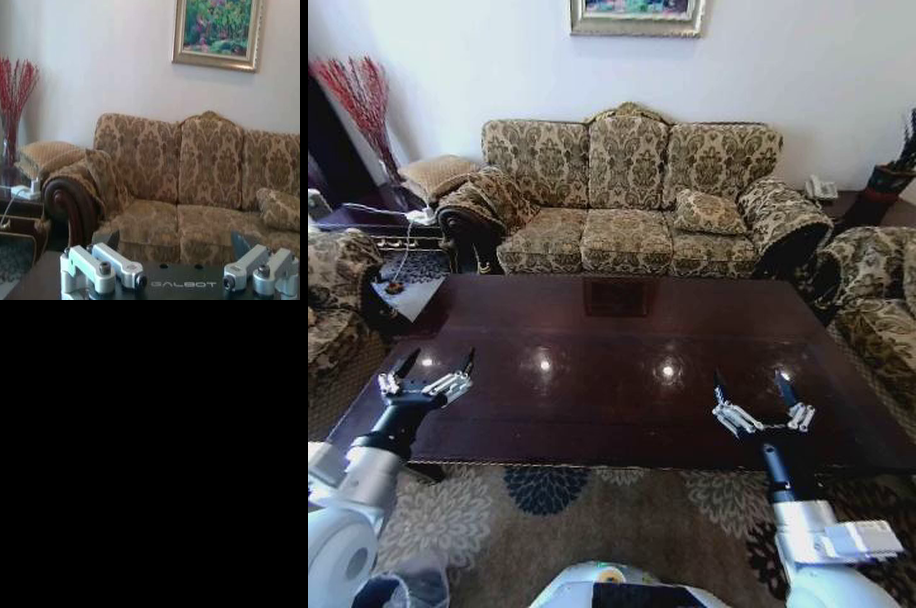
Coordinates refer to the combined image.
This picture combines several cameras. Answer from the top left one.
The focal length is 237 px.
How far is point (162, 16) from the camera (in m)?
2.17
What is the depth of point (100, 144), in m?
1.95
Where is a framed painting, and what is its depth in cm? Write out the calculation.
Location: (217, 23)
Endpoints: (175, 21), (261, 26)
Span in the image = √((261 - 175)² + (26 - 21)²) = 86 px
Real span ≈ 79.0 cm
Depth = focal length · real span / span in the image = 237 · 79.0 / 86 = 217.7 cm
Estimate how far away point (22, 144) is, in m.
2.30
